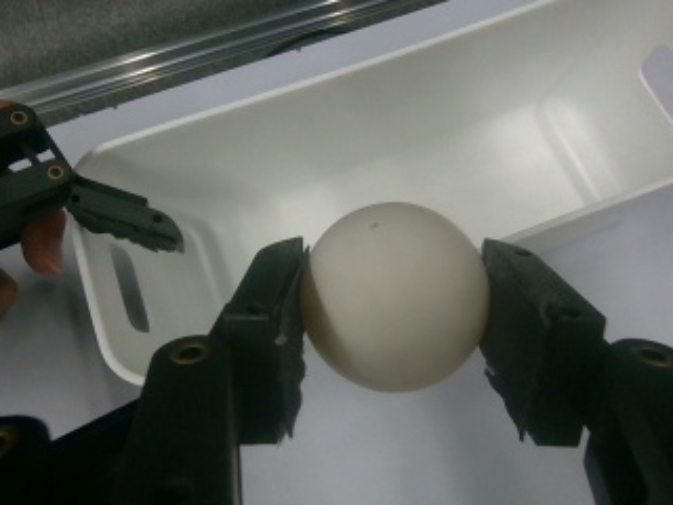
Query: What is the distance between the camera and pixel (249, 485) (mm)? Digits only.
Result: 231
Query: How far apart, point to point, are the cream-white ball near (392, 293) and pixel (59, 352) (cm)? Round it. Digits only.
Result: 25
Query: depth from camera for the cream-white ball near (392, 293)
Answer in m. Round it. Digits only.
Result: 0.07
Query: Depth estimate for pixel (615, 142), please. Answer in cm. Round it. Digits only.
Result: 26
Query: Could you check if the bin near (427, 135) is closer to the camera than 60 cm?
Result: yes
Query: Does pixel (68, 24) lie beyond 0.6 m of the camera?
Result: yes
